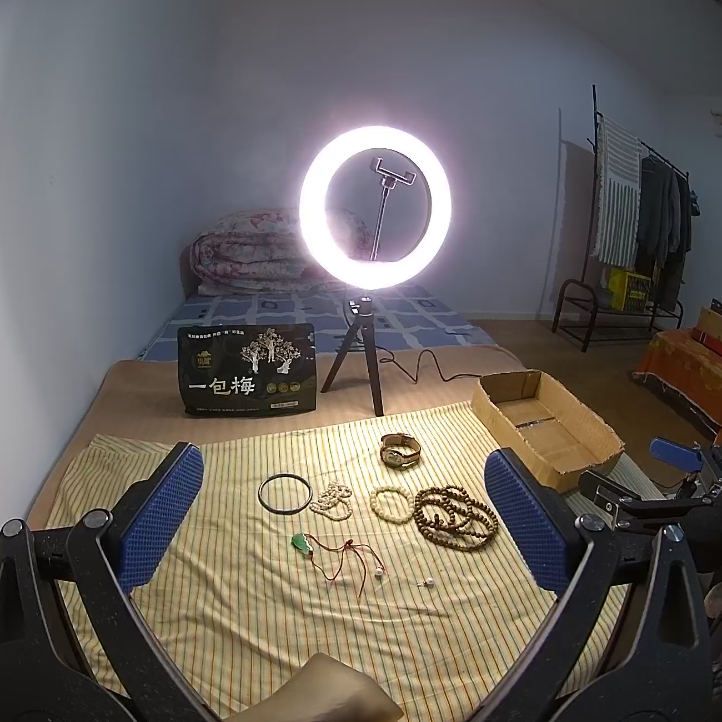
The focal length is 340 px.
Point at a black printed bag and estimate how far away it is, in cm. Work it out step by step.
Position in the image: (246, 371)
Endpoints: (246, 324), (247, 416)
Size in the image = sqrt((247 - 246)^2 + (416 - 324)^2) = 92 px
Physical size: about 15.4 cm
Distance = focal length * physical size / size in the image = 340 * 15.4 / 92 = 56.9 cm
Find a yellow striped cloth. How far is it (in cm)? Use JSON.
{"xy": [240, 606], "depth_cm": 26.3}
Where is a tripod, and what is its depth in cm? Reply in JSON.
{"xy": [368, 338], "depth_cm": 58.1}
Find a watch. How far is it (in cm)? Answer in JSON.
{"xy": [399, 451], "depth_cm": 49.7}
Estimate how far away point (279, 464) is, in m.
0.461
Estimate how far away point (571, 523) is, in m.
0.066
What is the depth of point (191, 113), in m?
1.072
